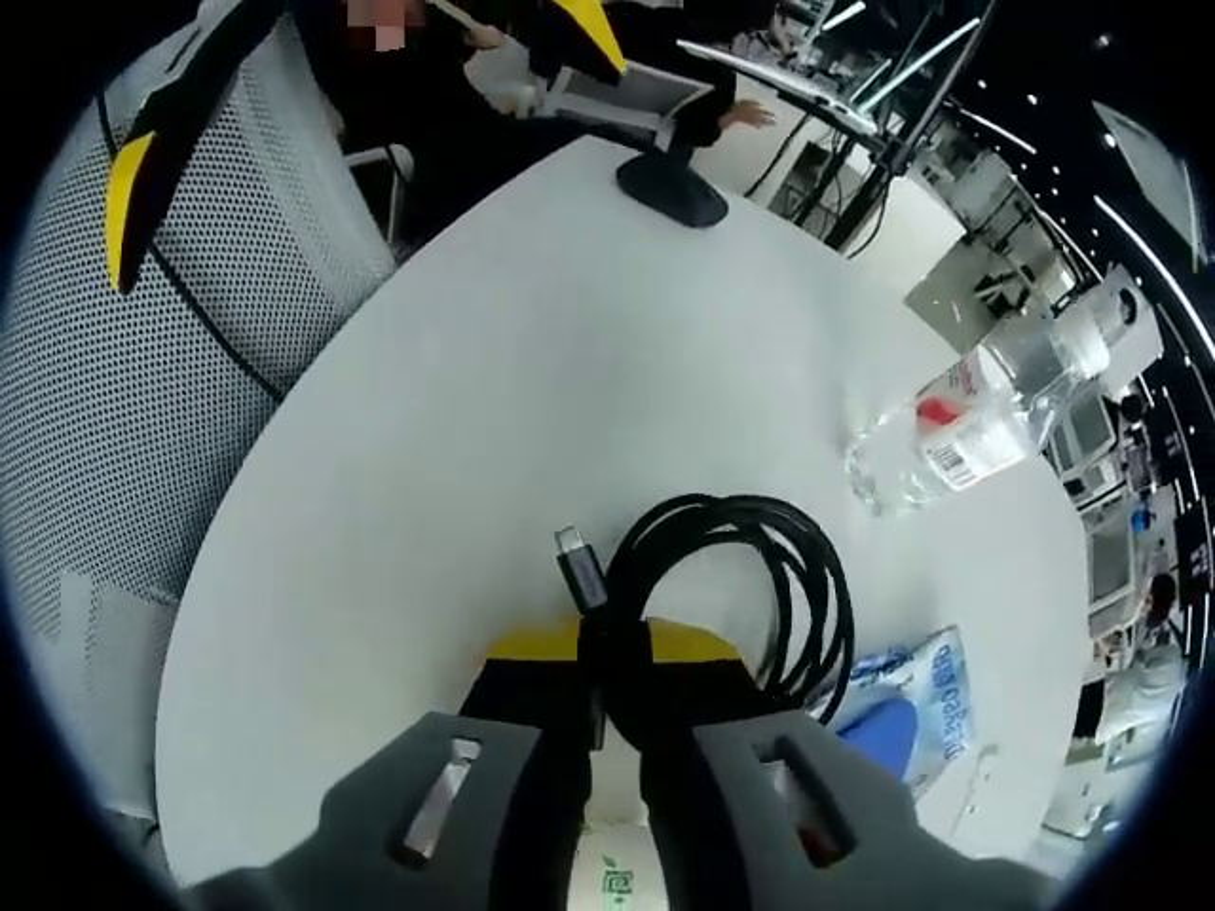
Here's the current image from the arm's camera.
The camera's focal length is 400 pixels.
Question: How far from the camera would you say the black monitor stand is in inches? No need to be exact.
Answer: 11 inches.

